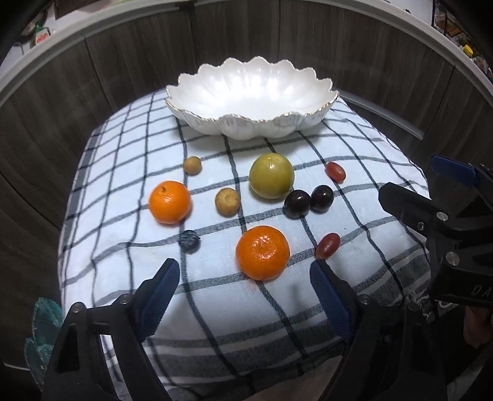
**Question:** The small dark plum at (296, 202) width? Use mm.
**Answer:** Around 27 mm.

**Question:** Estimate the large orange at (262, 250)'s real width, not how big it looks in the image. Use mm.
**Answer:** Around 43 mm.

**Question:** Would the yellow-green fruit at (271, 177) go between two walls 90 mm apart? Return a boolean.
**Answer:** True

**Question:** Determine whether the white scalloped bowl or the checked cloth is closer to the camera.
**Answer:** The checked cloth.

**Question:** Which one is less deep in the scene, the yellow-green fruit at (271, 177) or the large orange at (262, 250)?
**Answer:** The large orange.

